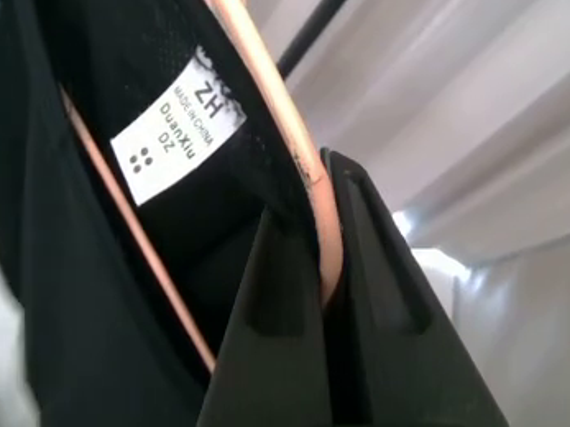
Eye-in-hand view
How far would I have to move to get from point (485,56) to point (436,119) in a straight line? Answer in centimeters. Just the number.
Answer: 18.9
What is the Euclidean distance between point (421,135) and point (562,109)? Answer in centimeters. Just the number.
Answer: 28.8
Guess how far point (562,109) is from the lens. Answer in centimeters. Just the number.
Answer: 100.8
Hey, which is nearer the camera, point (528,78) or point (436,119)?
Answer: point (528,78)
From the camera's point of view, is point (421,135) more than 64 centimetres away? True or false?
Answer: True.
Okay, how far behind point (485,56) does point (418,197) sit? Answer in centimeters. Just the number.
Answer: 37.4
